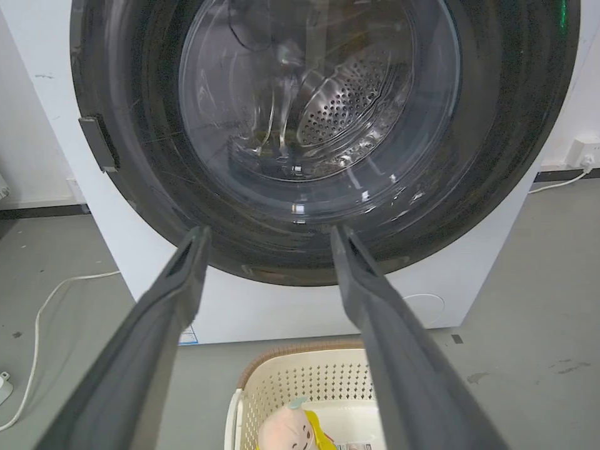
Straight-line distance, point [500, 175] to the door at [505, 125] (m)? 0.058 metres
What depth does the camera see the door at [505, 125] at (m)? 0.335 metres
Distance from camera: which is greater, point [383, 139] or point [334, 372]? Point [334, 372]
closer to camera: point [500, 175] or point [585, 404]? Point [500, 175]
